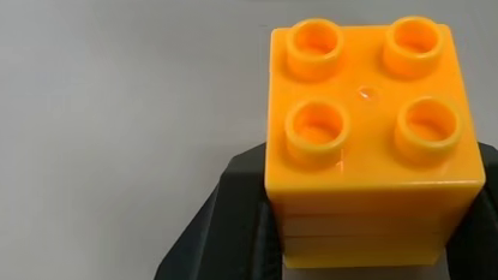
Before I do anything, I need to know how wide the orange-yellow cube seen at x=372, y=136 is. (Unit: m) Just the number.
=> 0.033
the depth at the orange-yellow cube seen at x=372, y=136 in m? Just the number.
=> 0.073
